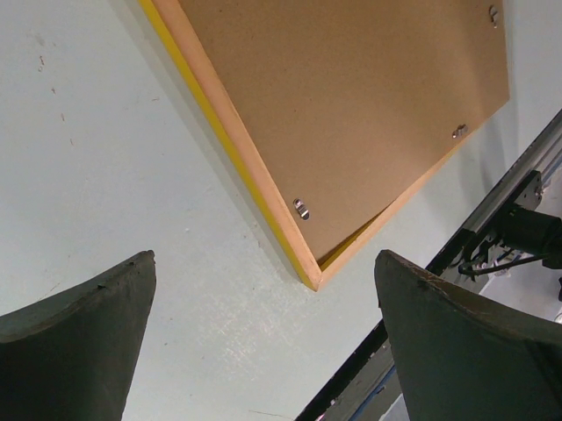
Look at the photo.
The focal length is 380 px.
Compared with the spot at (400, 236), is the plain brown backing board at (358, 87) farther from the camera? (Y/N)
N
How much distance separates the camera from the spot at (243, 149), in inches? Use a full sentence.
In this image, the depth of the spot at (243, 149) is roughly 11.1 in.
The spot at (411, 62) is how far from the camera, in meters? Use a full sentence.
Measured from the camera, the spot at (411, 62) is 0.367 m away.
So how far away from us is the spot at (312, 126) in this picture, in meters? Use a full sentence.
From the lens, the spot at (312, 126) is about 0.317 m away.
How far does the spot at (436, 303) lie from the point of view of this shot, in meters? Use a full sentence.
Seen from the camera, the spot at (436, 303) lies at a depth of 0.096 m.
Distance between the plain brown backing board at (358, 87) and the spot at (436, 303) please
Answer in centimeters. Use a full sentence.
The vector from the plain brown backing board at (358, 87) to the spot at (436, 303) has a length of 27.7 cm.
